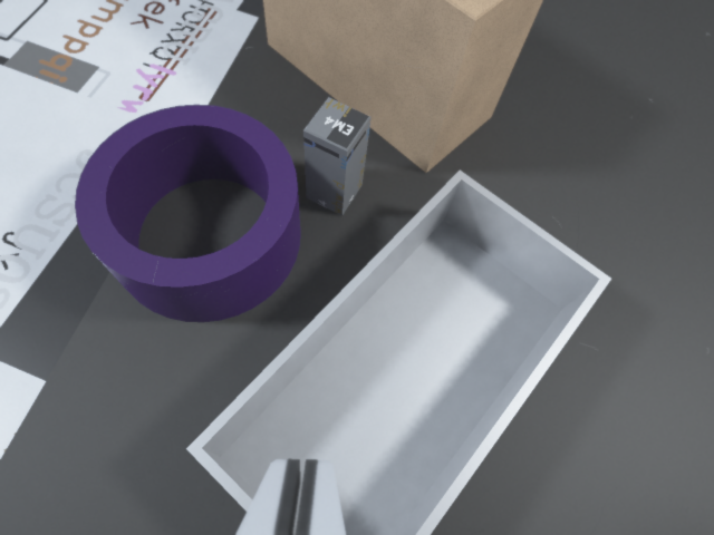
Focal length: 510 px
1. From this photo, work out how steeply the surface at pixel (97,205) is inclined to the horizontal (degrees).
0°
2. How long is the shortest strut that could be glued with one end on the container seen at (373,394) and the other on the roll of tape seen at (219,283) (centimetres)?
4 cm
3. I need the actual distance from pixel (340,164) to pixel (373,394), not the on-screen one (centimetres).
12 cm
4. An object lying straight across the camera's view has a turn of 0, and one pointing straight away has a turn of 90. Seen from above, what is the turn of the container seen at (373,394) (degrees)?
49°
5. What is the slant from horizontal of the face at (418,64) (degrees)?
90°
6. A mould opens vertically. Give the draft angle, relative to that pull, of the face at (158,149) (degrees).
0°
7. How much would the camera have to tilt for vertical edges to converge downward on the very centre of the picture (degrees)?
25°
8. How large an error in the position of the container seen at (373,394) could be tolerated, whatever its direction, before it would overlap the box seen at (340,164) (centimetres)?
4 cm
